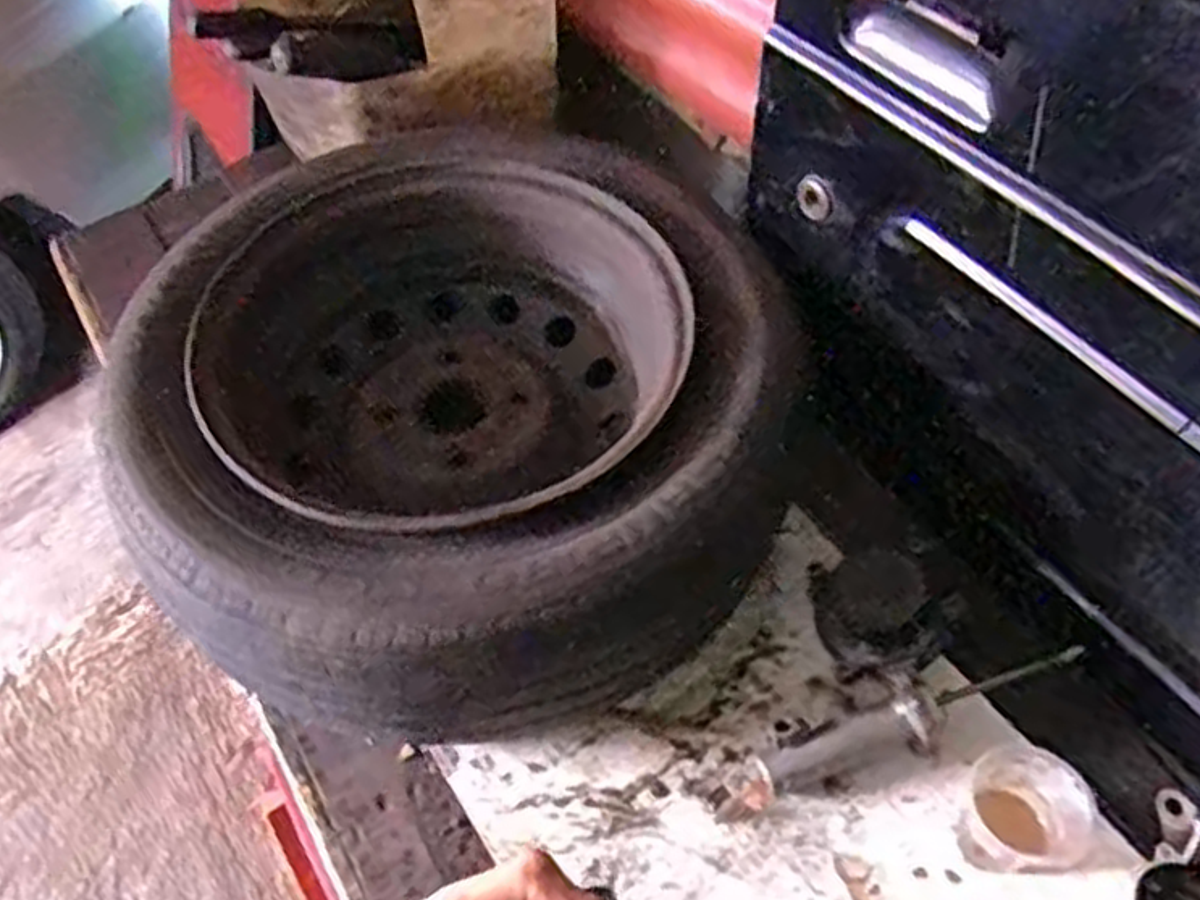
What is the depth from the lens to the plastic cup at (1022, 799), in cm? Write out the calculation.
Opposite edges: (958, 825), (1104, 824)
Physical size across the view ≈ 9.4 cm
Apparent size = sqrt((1104 - 958)^2 + (825 - 824)^2) = 146 px
Focal length ≈ 1070 px
Distance from the camera = focal length * physical size / apparent size = 1070 * 9.4 / 146 = 68.9 cm
